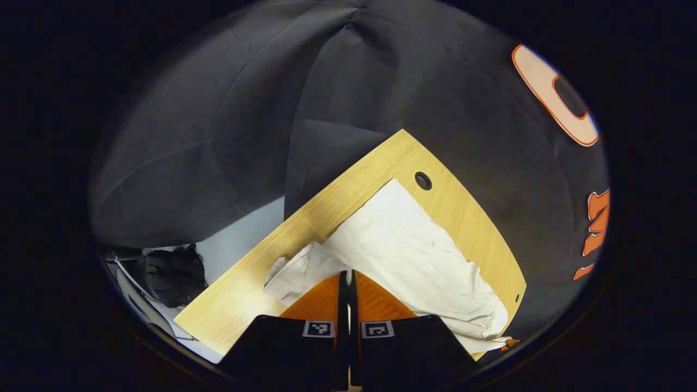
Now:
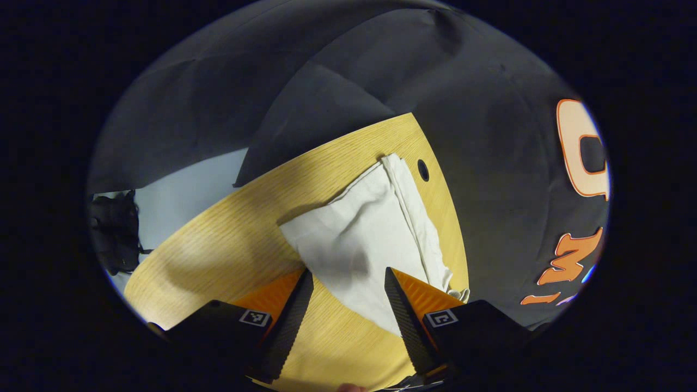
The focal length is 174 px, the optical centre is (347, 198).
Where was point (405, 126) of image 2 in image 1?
[396, 146]
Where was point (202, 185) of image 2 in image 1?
[255, 231]
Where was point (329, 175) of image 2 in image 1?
[327, 213]
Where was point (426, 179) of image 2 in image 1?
[428, 188]
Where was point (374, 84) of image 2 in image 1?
[356, 119]
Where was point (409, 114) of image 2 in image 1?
[401, 131]
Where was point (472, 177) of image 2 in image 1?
[480, 169]
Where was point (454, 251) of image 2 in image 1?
[488, 246]
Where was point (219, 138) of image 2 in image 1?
[257, 192]
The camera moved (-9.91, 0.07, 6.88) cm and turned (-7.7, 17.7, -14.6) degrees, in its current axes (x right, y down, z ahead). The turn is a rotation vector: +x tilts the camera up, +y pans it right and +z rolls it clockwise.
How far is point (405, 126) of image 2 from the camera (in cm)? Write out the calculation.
Same point in image 1: (396, 146)
Lens distortion: too large to triangulate
Depth ≈ 37.6 cm
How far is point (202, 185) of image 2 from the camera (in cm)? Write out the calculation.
Same point in image 1: (255, 231)
Lens distortion: too large to triangulate
Depth ≈ 56.8 cm
